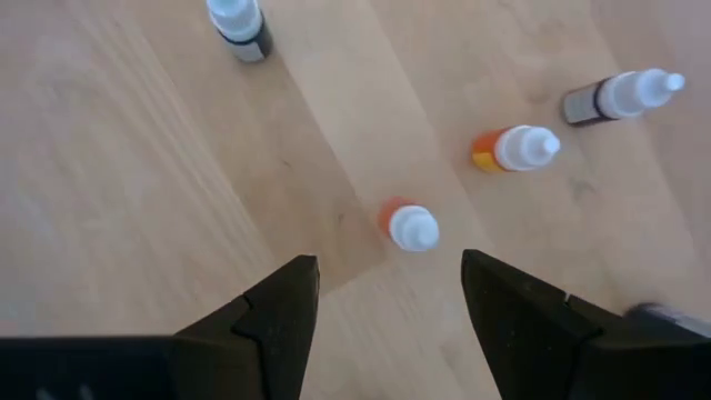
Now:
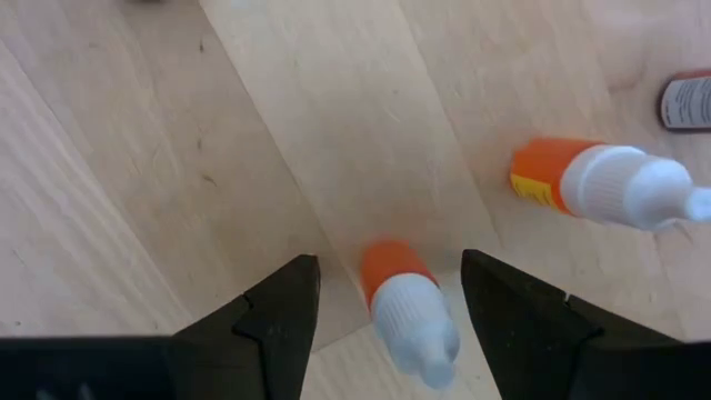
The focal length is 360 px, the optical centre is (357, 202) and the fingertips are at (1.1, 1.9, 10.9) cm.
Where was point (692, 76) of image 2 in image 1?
[579, 90]
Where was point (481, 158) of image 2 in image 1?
[453, 146]
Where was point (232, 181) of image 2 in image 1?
[301, 165]
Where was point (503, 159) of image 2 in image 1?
[467, 146]
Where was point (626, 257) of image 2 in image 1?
[558, 209]
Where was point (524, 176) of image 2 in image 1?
[478, 152]
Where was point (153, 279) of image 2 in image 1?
[249, 229]
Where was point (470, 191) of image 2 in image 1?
[447, 167]
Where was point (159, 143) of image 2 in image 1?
[257, 141]
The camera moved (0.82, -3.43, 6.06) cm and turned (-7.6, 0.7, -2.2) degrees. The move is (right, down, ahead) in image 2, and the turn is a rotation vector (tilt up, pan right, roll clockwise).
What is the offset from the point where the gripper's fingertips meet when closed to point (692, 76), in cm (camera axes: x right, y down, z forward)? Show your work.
Match in image 1: (579, 90)
Lens distortion: small
Without the rotation = (579, 90) rotated by (7.6, -0.7, 2.2) degrees = (589, 45)
Shift in x = 589 - 692 = -103 px
Pixels from centre = 589 - 357 = 232 px
Depth = (focal length * move right - pixels from centre * move ahead) / shift = (360 * 0.82 - 232 * 6.06) / (-103) = (295.2 - 1405.92) / (-103) = -1110.72 / (-103) = 10.8 cm
Right of the camera ≈ 10.2 cm
Down from the camera ≈ -3.9 cm
From the fingertips = (right, down, depth) - fingertips = (10.2, -3.9, 10.8) - (1.1, 1.9, 10.9) = (9.1, -5.8, -0.1) cm
Between the fingers? no
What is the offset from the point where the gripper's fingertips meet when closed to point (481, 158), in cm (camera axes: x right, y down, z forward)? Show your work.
Match in image 1: (453, 146)
Lens distortion: small
Without the rotation = (453, 146) rotated by (7.6, -0.7, 2.2) degrees = (454, 100)
Shift in y = 100 - 158 = -58 px
Pixels from centre = 100 - 202 = -102 px
Depth = (focal length * move down - pixels from centre * move ahead) / shift = (360 * (-3.43) - (-102) * 6.06) / (-58) = (-1234.8 - (-618.12)) / (-58) = -616.68 / (-58) = 10.6 cm
Right of the camera = (x - centre x) * depth / focal length = (481 - 357) * 10.6 / 360 = 3.7 cm
Down from the camera = (y - centre y) * depth / focal length = (158 - 202) * 10.6 / 360 = -1.3 cm
From the fingertips = (right, down, depth) - fingertips = (3.7, -1.3, 10.6) - (1.1, 1.9, 10.9) = (2.6, -3.2, -0.3) cm
Between the fingers? no
